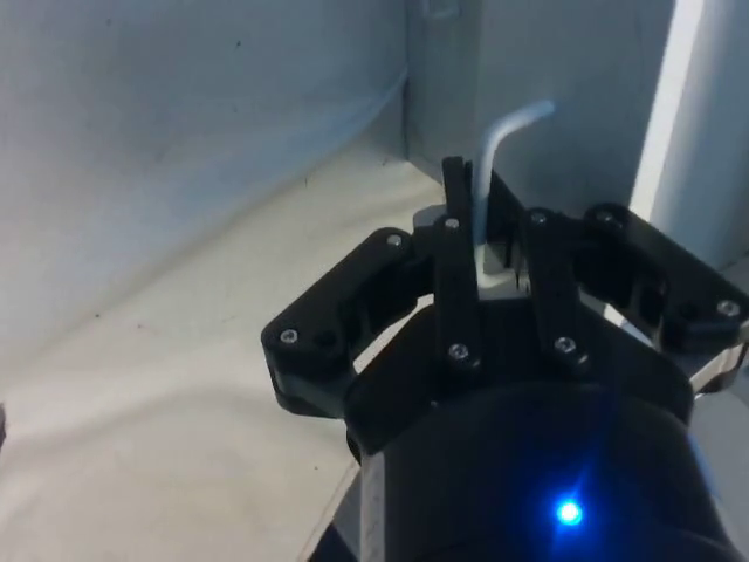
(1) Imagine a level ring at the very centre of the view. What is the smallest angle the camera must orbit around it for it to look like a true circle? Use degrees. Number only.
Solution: 50
